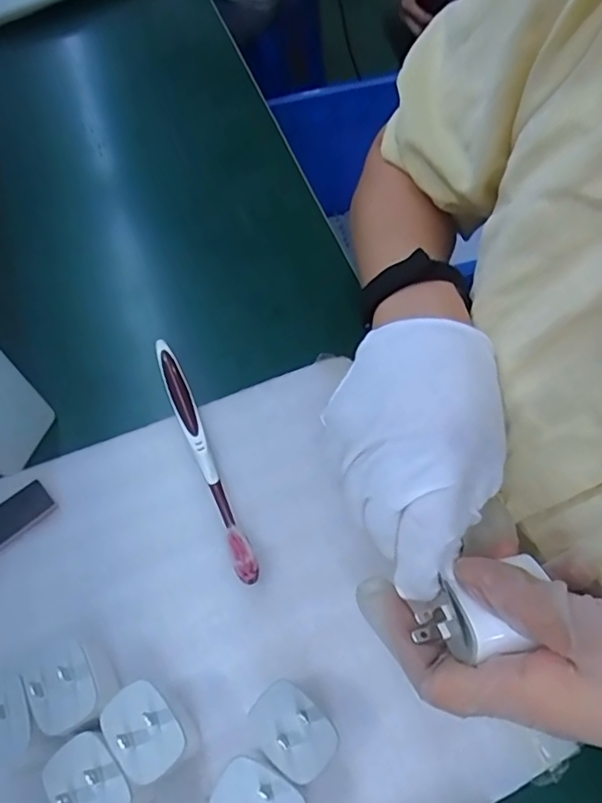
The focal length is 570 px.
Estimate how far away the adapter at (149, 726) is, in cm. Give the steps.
Opposite edges: (118, 692), (172, 767)
True span parallel to the image plane ~ 4.5 cm
Span in pixels = sqrt((172 - 118)**2 + (767 - 692)**2) = 92 px
Depth = focal length * true span / span in pixels = 570 * 4.5 / 92 = 27.9 cm
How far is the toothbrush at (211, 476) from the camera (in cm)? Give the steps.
Opposite edges: (158, 340), (252, 584)
True span parallel to the image plane ~ 17.0 cm
Span in pixels = sqrt((252 - 158)**2 + (584 - 340)**2) = 261 px
Depth = focal length * true span / span in pixels = 570 * 17.0 / 261 = 37.1 cm
